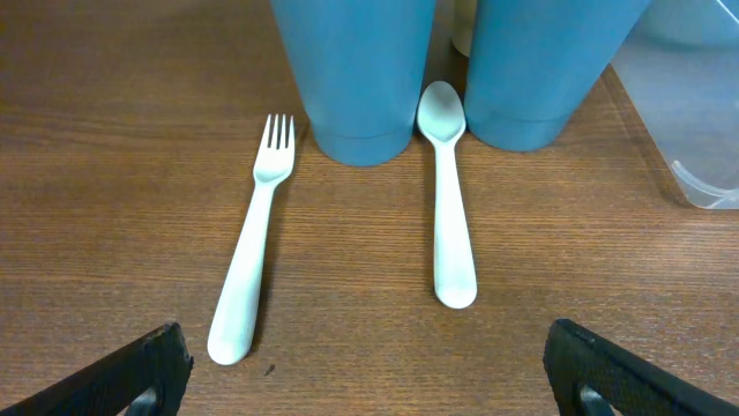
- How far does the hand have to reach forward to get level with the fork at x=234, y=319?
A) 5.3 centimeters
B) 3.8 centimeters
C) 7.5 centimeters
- C) 7.5 centimeters
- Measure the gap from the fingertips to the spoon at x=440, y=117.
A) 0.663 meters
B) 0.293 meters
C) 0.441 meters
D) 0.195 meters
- D) 0.195 meters
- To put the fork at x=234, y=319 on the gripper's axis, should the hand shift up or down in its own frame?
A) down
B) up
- A) down
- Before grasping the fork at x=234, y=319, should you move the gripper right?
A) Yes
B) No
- B) No
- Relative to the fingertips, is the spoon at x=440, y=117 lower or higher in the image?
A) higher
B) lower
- A) higher
